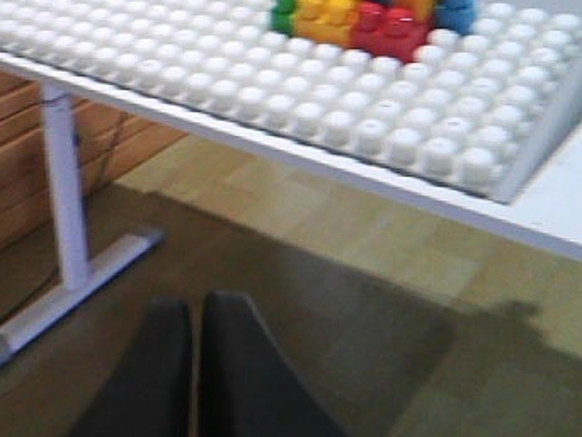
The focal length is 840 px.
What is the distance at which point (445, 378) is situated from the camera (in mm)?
1485

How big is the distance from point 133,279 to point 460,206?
1.066 metres

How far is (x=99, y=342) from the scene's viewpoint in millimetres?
1495

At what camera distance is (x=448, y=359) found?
152.3cm

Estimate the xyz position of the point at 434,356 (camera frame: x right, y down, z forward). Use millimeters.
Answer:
(246, 237, 1531)

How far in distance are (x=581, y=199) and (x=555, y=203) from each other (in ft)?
0.074

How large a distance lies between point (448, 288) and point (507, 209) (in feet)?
3.321

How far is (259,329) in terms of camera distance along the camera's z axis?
4.17 inches

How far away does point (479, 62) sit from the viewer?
79.7 centimetres

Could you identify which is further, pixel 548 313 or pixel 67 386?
pixel 548 313

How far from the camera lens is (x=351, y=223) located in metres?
1.870

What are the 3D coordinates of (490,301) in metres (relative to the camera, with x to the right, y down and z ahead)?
(0.373, 0.154, 1.663)

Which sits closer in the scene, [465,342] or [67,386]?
[67,386]

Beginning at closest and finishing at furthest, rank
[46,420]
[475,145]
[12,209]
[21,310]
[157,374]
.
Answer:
[157,374], [475,145], [46,420], [21,310], [12,209]

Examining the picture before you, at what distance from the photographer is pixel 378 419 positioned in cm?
139.5

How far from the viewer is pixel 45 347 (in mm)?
1475

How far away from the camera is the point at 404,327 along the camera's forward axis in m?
1.588

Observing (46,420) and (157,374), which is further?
(46,420)

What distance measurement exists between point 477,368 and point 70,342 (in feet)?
2.314

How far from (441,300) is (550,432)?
33.3 cm

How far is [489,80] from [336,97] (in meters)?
0.136

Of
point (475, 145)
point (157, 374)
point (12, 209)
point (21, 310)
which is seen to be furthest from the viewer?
point (12, 209)

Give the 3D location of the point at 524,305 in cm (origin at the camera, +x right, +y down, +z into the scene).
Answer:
(43.2, 15.9, 165.8)
